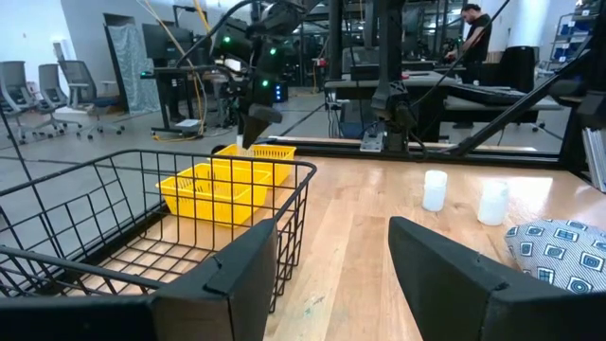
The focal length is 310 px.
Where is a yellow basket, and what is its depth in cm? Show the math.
Pixel: (190, 212)
Edge pixels: (156, 186), (264, 199)
Size in the image = √((264 − 156)² + (199 − 186)²) = 109 px
True size ≈ 17.4 cm
Distance from the camera = focal length × true size / size in the image = 310 × 17.4 / 109 = 49.5 cm
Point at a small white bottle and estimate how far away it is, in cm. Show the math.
Pixel: (436, 178)
Edge pixels: (433, 211), (437, 171)
Size in the image = √((437 − 433)² + (211 − 171)²) = 40 px
True size ≈ 6.8 cm
Distance from the camera = focal length × true size / size in the image = 310 × 6.8 / 40 = 52.7 cm
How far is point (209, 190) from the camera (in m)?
0.516
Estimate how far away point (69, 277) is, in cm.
35.8
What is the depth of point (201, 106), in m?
4.164
